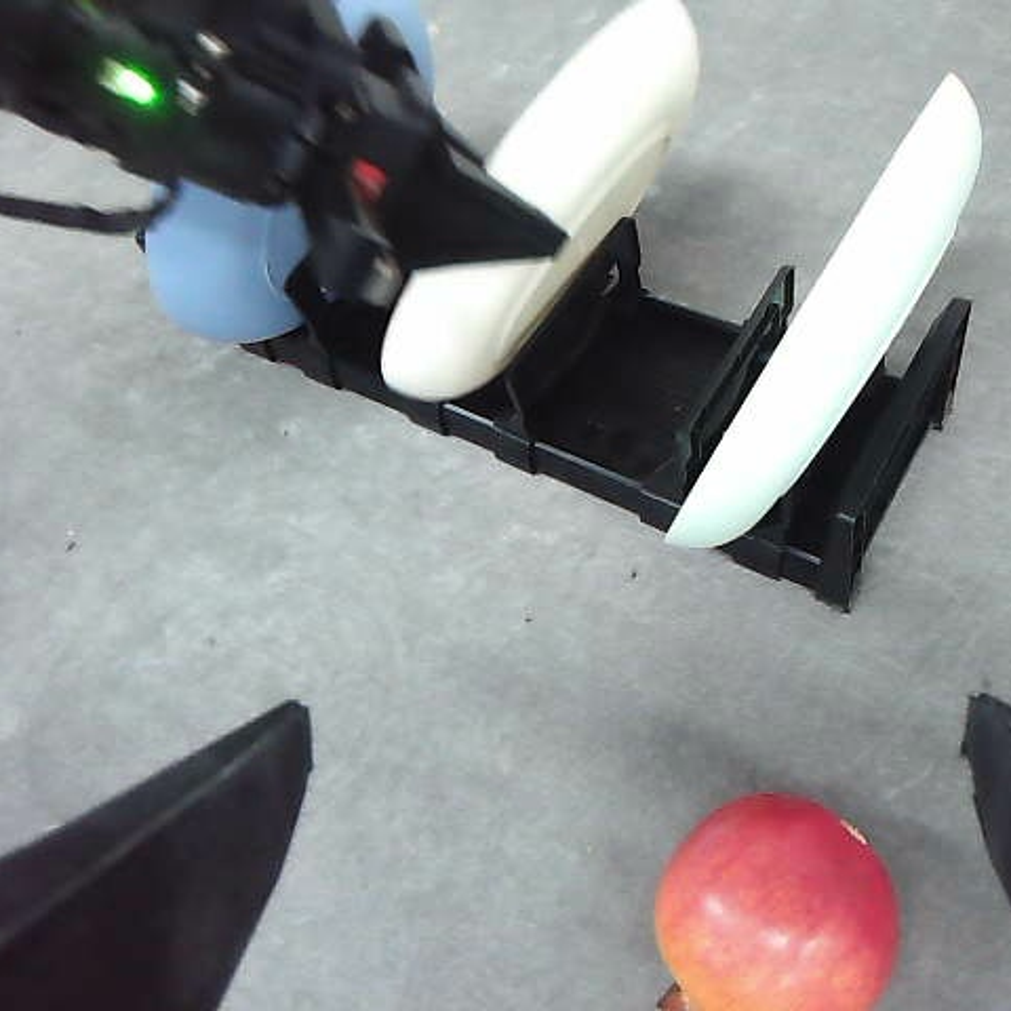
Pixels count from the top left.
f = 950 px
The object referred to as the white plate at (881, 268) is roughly 17 cm long.
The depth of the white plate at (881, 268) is 29 cm.
